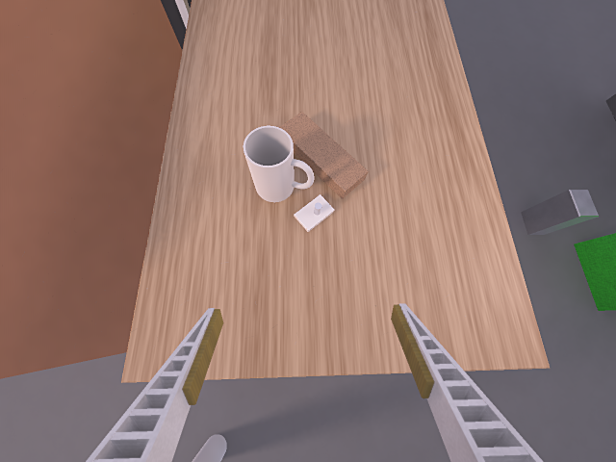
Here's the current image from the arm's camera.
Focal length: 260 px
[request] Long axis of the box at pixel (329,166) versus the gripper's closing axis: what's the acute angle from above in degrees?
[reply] 49
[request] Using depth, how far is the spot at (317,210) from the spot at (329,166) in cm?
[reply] 8.8
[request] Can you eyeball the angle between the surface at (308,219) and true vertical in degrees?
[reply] 89
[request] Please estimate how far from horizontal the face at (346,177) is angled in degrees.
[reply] 0
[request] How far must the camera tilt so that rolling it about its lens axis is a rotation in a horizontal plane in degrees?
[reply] 19
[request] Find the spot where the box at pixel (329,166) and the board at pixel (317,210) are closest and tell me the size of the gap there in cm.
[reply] 2.7
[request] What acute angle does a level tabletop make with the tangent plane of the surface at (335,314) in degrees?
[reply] 0
